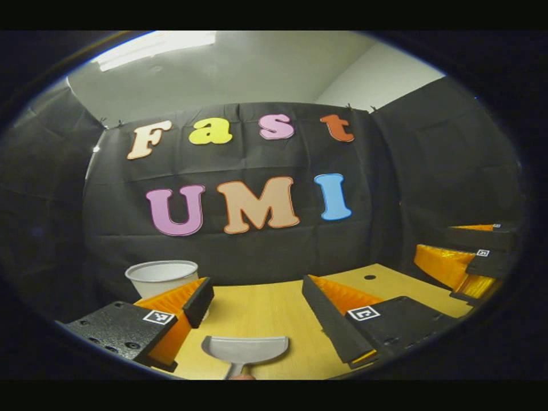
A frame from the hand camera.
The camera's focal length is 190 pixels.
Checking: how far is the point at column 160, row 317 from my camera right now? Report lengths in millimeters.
56mm.
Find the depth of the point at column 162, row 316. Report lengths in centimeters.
5.7cm.
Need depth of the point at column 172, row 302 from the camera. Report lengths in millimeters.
81mm.
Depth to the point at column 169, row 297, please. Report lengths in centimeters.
8.6cm.
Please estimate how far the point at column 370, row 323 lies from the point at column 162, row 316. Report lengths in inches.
3.8in.
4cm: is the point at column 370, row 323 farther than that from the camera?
Yes.
